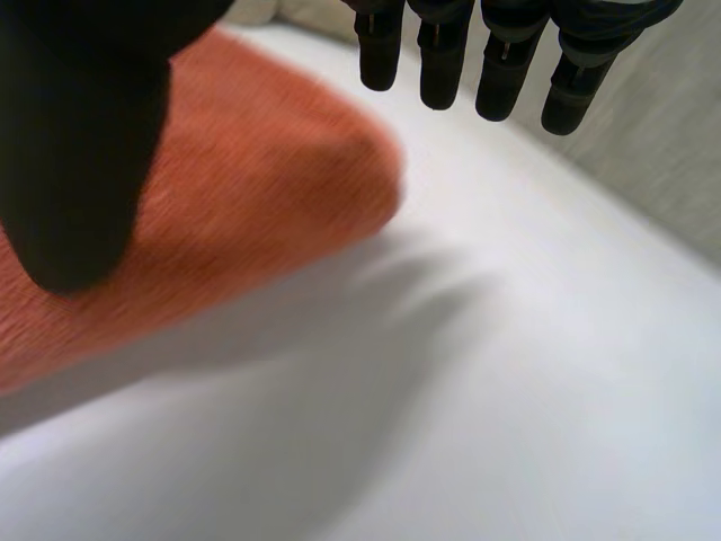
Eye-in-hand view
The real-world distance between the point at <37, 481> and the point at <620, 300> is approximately 34.7 cm.
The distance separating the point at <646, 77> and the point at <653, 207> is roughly 15.1 cm.
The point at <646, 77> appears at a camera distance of 50.6 cm.
